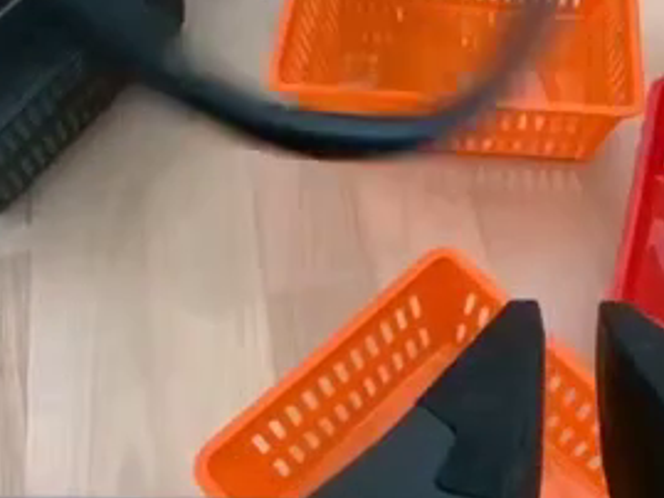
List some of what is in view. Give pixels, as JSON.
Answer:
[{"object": "cable", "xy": [349, 136]}]

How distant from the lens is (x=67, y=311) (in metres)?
0.356

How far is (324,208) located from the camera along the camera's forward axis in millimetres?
363

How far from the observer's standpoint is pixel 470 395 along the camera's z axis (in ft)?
0.244

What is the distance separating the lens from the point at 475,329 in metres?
0.302

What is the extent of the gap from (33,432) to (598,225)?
0.243 metres

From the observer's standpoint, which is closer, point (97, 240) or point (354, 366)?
point (354, 366)

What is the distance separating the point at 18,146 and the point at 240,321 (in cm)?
11.7

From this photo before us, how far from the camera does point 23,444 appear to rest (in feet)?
1.093

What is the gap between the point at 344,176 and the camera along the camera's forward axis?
1.211ft

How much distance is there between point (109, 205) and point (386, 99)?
0.432 feet

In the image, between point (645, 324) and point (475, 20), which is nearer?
point (645, 324)

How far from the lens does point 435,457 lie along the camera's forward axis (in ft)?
0.208

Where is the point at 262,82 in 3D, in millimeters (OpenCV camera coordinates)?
(-32, -82, 399)

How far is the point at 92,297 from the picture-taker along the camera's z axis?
35.7 centimetres

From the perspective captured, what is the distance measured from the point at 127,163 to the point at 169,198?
0.028 meters

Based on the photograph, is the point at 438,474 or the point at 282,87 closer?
the point at 438,474

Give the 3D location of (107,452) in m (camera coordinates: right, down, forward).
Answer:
(-0.082, 0.076, 0.327)
